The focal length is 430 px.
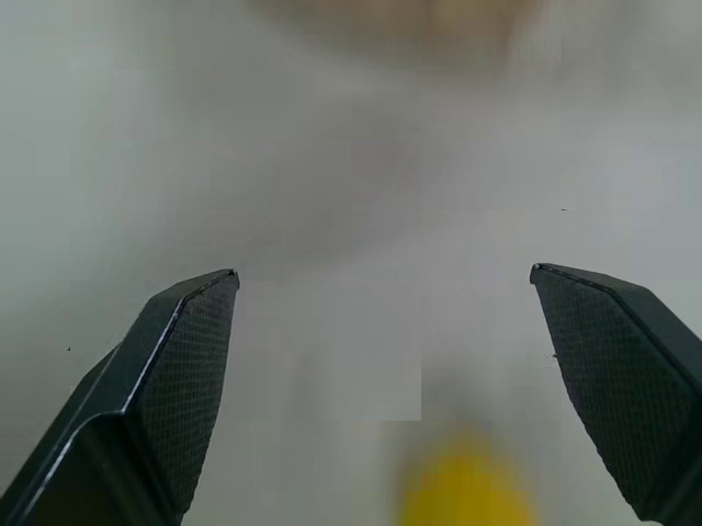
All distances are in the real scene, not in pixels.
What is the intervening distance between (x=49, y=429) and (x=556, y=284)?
0.303 ft

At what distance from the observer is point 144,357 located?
0.062 metres

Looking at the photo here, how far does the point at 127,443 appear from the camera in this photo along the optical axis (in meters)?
0.057

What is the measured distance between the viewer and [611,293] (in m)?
0.074

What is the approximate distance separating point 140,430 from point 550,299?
84 millimetres

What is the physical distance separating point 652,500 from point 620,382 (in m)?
0.017

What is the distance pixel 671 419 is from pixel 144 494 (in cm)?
7.5

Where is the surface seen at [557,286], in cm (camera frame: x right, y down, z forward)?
(4.5, 0.5, 9.2)

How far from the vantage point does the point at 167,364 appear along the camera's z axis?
0.065 metres

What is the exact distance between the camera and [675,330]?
6.5 centimetres

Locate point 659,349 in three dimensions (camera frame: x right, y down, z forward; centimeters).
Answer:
(4.6, 1.3, 6.2)

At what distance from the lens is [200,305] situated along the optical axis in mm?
78

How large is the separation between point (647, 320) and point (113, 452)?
0.080 meters

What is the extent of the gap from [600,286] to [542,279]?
0.074ft

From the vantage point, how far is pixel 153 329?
0.219 ft

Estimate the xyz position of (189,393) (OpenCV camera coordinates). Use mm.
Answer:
(-26, 22, 71)

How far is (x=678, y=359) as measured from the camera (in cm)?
6.0

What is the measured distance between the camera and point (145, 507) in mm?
62
